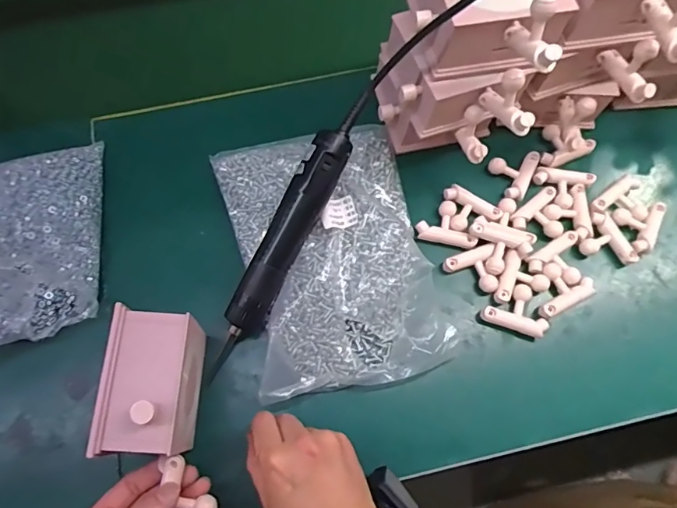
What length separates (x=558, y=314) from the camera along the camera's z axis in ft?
1.563

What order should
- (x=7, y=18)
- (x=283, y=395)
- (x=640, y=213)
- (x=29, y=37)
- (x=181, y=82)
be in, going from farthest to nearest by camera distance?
(x=181, y=82) > (x=29, y=37) > (x=7, y=18) > (x=640, y=213) > (x=283, y=395)

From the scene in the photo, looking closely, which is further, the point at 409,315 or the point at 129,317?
the point at 409,315

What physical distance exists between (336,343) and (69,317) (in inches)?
9.91

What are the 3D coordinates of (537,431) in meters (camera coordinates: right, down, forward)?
(0.180, 0.162, 0.445)

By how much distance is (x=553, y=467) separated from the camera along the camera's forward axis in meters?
1.092

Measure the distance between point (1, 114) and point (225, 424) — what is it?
0.608m

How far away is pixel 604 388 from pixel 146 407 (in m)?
0.405

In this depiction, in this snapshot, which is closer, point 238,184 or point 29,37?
point 238,184

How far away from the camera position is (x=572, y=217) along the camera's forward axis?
1.668ft

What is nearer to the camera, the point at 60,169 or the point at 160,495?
the point at 160,495

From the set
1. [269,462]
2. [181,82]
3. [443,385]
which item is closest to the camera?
[269,462]

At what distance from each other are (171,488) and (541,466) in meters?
0.983

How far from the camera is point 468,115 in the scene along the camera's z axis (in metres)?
0.452

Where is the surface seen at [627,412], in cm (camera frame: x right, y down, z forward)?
(26.2, 14.5, 45.1)

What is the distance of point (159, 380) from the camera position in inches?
13.17

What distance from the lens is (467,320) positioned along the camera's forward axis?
47.0 cm

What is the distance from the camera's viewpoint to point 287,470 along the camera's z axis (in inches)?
12.66

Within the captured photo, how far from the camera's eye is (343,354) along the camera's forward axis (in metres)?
0.446

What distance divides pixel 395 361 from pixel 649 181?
358 mm

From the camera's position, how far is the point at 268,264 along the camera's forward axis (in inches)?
16.78

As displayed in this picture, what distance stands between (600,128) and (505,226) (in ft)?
0.565

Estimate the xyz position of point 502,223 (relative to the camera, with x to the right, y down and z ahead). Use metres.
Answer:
(0.168, -0.032, 0.500)
